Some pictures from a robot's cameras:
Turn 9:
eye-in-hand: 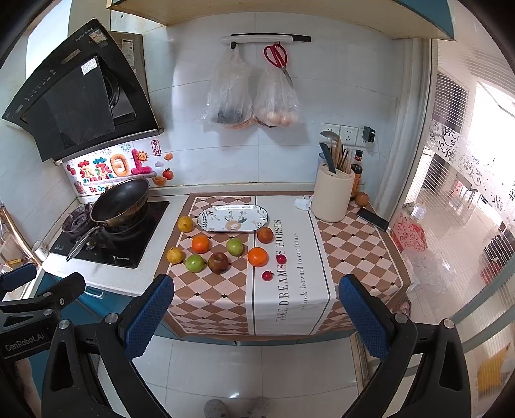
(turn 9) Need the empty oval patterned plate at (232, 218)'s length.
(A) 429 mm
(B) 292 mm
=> (B) 292 mm
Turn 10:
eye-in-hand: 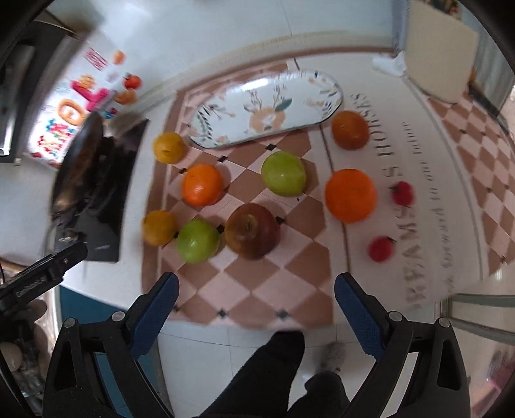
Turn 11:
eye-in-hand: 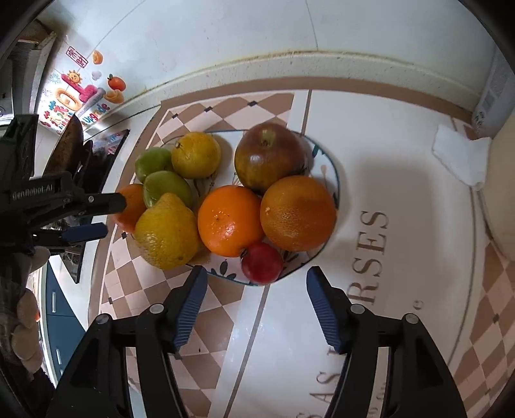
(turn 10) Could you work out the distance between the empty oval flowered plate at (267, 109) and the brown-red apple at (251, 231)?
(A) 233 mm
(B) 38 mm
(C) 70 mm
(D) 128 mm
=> (A) 233 mm
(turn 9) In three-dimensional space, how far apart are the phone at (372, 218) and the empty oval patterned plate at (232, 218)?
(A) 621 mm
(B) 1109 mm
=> (A) 621 mm
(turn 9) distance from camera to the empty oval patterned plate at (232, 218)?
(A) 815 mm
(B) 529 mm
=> (A) 815 mm
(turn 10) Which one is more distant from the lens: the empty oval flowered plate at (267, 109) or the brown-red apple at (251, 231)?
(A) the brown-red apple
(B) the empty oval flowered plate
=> (B) the empty oval flowered plate
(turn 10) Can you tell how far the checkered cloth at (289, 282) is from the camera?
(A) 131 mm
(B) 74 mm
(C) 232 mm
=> (C) 232 mm
